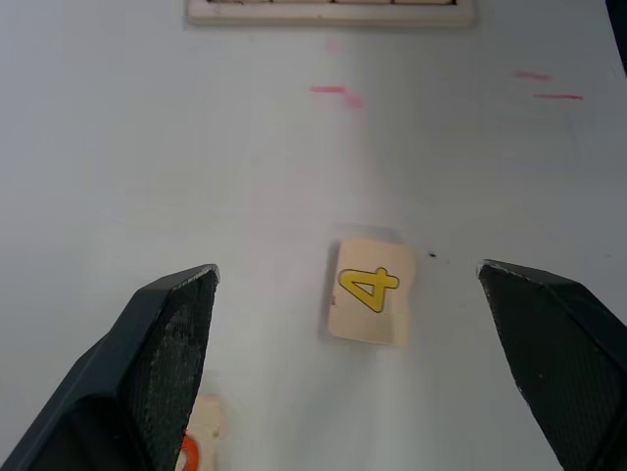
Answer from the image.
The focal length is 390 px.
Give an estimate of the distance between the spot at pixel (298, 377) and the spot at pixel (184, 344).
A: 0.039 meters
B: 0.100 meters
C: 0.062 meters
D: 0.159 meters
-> C
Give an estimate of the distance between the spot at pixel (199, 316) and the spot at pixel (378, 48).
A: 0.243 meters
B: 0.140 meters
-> B
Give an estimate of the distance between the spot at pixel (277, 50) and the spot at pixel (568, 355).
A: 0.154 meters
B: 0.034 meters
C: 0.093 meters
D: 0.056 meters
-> A
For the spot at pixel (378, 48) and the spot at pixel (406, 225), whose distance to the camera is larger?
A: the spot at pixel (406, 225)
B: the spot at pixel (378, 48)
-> B
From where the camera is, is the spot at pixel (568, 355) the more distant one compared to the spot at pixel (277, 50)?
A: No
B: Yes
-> A
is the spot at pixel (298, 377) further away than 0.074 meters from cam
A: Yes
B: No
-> A
